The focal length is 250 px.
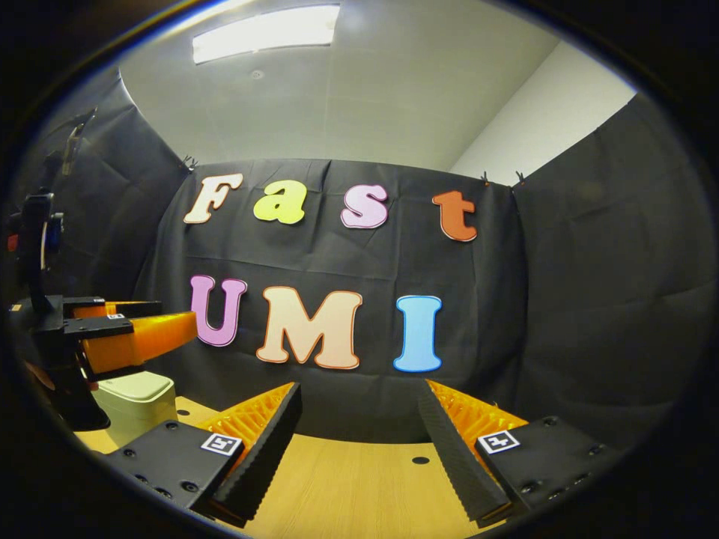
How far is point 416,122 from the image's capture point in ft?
6.019

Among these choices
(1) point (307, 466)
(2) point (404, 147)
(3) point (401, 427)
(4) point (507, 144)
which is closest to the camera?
(1) point (307, 466)

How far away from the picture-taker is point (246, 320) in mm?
795

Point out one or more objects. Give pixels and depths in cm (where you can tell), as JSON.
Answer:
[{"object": "strip light", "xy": [264, 34]}, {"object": "black cloth wall", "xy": [362, 255], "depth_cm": 87.8}, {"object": "wooden table", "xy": [347, 486]}, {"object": "pale green bin", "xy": [133, 409]}]

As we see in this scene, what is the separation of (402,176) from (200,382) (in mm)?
1326

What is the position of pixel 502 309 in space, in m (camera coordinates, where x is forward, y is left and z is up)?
(0.761, -0.507, -0.148)

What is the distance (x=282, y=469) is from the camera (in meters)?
0.428

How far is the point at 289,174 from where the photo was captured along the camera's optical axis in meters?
1.092

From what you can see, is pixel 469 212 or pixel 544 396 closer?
pixel 544 396

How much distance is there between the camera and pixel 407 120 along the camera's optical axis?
1.839 meters

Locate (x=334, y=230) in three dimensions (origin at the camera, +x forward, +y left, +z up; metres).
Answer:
(0.936, 0.094, 0.171)

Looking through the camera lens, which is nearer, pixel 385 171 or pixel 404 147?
pixel 385 171

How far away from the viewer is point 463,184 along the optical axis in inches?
41.13

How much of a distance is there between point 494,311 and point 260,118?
8.296 ft

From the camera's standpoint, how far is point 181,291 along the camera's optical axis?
83.5 cm

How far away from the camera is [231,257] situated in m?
0.895

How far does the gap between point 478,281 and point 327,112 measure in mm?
2088

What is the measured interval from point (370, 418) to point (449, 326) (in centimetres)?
42.7
